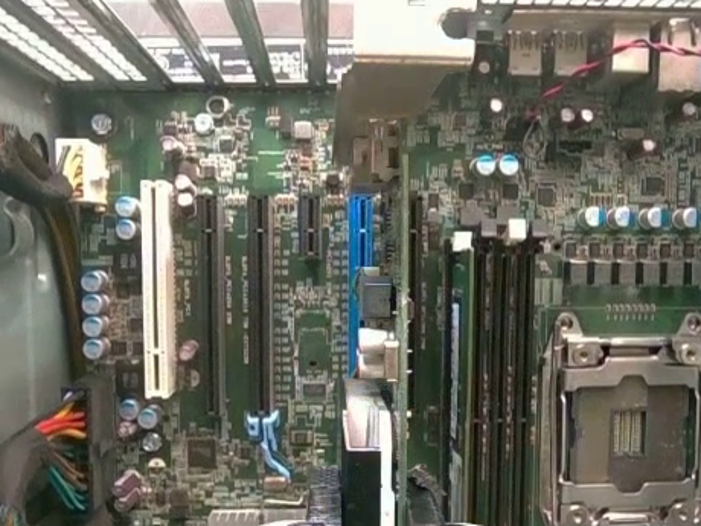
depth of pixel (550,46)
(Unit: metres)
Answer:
approximately 0.241m
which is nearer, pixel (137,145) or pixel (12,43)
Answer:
pixel (12,43)
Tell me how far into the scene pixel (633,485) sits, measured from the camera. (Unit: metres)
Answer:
approximately 0.254m
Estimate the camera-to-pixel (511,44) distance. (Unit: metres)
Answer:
approximately 0.238m
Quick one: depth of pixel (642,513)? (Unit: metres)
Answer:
approximately 0.253m
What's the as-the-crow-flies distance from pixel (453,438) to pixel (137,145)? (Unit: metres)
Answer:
approximately 0.175m
